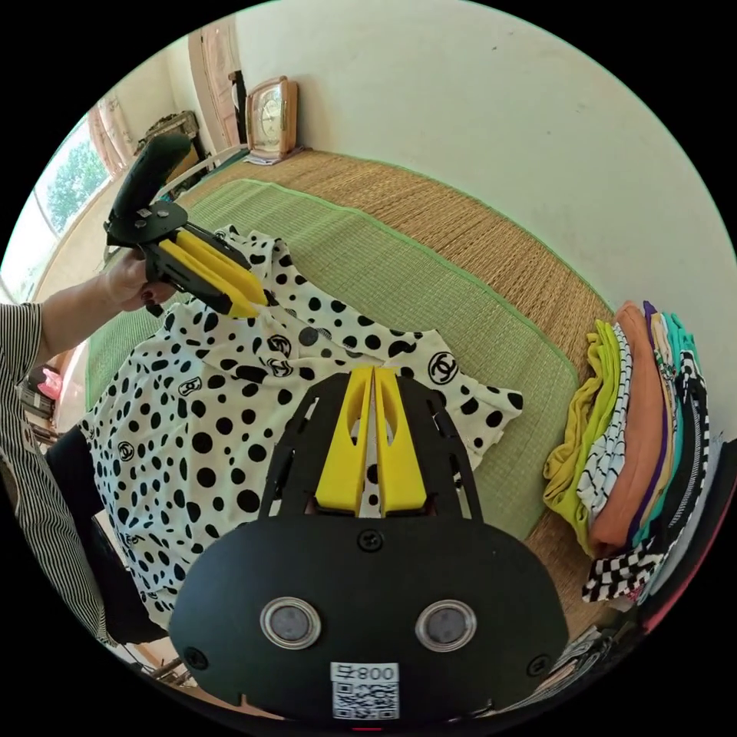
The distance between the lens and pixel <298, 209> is 32.7 cm.
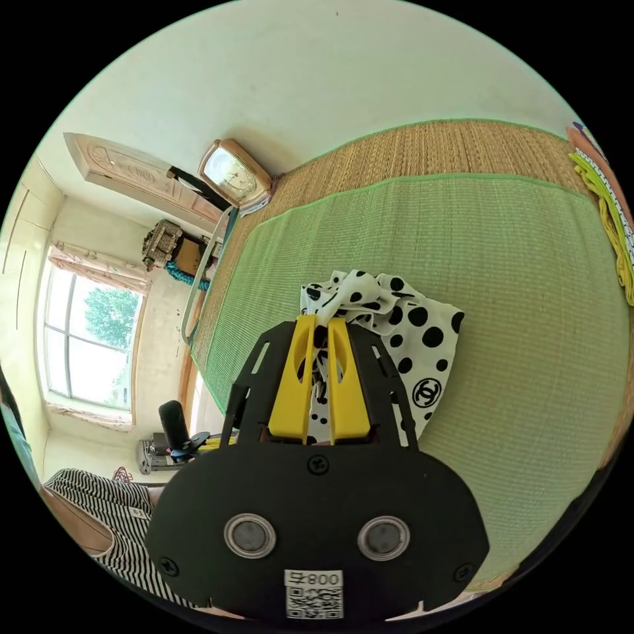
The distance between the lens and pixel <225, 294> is 66.3 cm.
